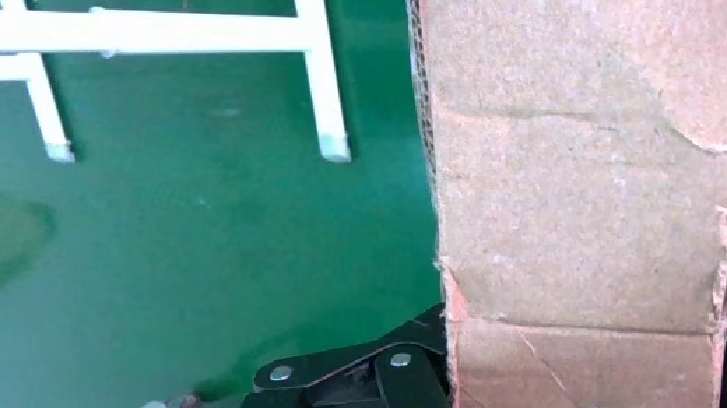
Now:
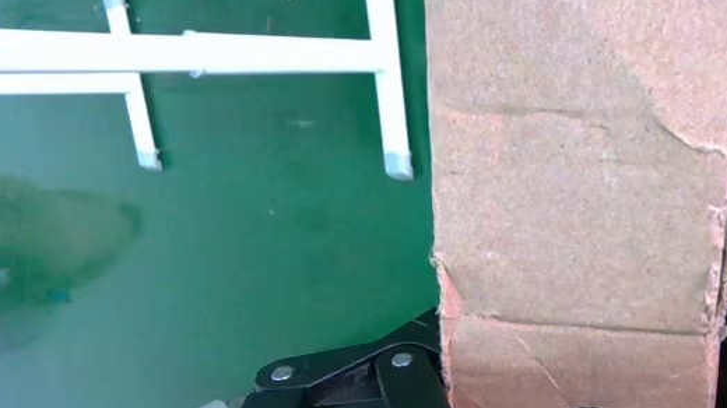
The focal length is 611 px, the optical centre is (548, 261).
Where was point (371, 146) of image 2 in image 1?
[304, 128]
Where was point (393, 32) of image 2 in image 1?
[321, 8]
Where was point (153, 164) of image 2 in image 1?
[64, 156]
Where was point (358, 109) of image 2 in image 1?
[288, 90]
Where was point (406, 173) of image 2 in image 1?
[343, 156]
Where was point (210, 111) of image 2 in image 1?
[126, 97]
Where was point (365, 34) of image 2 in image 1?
[291, 10]
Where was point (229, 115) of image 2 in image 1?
[148, 101]
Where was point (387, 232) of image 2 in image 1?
[326, 216]
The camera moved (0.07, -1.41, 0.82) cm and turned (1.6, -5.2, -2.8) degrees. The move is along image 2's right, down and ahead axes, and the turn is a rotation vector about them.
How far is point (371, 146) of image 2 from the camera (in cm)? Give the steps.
In image 1: (304, 128)
Lens distortion: small
With the camera's turn undone = (304, 128) rotated by (-1.6, 5.2, 2.8) degrees = (373, 140)
Disparity in y = 140 − 146 = -6 px, too small to triangulate
Estimated depth ≈ 118.6 cm
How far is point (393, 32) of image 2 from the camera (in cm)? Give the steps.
In image 1: (321, 8)
Lens distortion: small
With the camera's turn undone = (321, 8) rotated by (-1.6, 5.2, 2.8) degrees = (396, 25)
Disparity in y = 25 − 32 = -7 px, too small to triangulate
Estimated depth ≈ 105.0 cm
